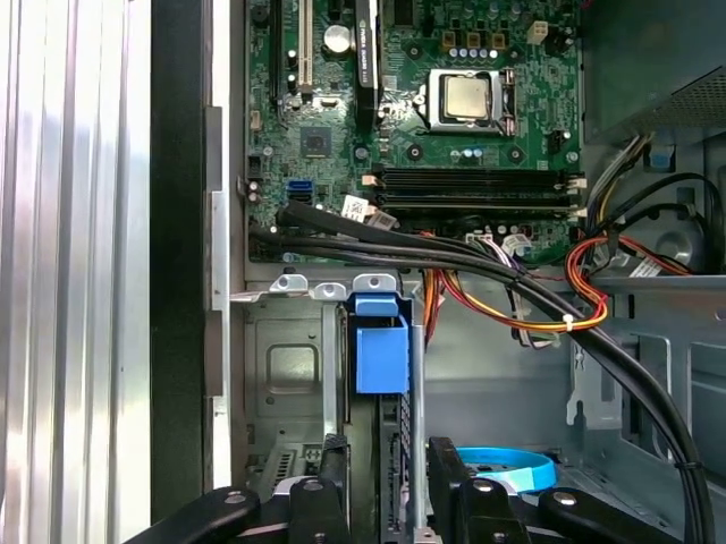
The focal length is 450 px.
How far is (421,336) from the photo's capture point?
192 millimetres

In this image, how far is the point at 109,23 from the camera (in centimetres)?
33.2

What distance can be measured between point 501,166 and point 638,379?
173 mm

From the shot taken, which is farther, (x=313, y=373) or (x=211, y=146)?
(x=313, y=373)

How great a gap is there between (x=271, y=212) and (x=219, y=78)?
6.01 inches

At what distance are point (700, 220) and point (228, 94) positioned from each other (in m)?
0.358

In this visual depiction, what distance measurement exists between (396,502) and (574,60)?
1.095ft

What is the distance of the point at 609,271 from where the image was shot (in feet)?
1.032

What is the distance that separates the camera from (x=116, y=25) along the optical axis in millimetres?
332

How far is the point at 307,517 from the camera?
0.092 meters

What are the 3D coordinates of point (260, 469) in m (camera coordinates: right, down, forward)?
(-0.073, 0.136, 0.315)

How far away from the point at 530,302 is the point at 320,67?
8.65 inches

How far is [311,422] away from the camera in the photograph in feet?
1.084

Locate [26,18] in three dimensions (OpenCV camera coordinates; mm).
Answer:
(-247, -190, 327)

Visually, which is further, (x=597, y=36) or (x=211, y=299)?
(x=597, y=36)

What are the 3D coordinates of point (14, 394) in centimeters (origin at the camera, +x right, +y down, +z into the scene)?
(-25.2, 8.5, 32.0)

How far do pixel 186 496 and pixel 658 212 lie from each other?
37.1cm

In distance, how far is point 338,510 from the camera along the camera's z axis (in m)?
0.096

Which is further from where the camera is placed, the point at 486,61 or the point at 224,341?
the point at 486,61

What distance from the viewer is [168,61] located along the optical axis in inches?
6.32

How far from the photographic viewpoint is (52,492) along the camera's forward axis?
321mm
